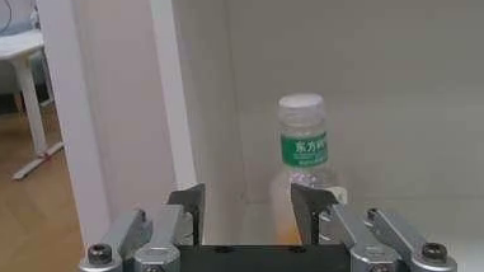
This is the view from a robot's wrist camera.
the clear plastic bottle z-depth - 42.8 centimeters
